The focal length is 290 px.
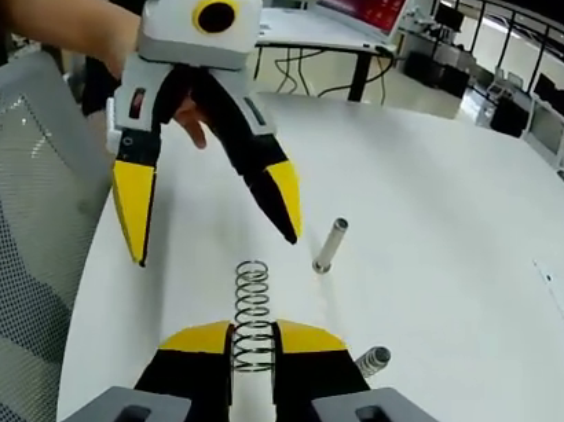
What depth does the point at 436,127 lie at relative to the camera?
23.66 inches

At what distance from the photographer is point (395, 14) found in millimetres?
375

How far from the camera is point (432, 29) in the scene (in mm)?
3980

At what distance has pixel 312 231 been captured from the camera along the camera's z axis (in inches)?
11.55

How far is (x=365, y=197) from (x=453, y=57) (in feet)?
18.273

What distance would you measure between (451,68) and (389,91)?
1910 mm

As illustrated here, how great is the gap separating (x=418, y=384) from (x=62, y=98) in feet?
1.406

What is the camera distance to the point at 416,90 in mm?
3930

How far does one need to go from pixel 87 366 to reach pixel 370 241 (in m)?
0.282

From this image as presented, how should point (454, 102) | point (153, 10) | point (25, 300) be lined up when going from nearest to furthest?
point (153, 10), point (25, 300), point (454, 102)

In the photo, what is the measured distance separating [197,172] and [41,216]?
184 millimetres

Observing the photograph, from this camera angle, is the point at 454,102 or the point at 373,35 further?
the point at 454,102

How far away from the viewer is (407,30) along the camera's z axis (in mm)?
4054

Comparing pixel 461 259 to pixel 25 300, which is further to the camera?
pixel 461 259

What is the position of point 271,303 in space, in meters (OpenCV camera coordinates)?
(-0.007, 0.074, 0.228)

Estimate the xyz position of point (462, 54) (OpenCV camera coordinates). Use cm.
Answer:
(352.8, -282.5, 413.5)

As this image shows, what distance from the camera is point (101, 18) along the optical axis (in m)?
0.183

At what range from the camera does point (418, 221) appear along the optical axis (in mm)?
336

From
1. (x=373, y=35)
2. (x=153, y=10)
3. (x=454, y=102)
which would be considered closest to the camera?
(x=153, y=10)

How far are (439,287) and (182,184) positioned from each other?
299 mm

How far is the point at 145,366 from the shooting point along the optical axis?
0.167 m

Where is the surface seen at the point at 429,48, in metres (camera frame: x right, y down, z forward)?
(2.719, -2.772, 4.105)

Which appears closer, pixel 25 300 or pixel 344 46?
pixel 25 300
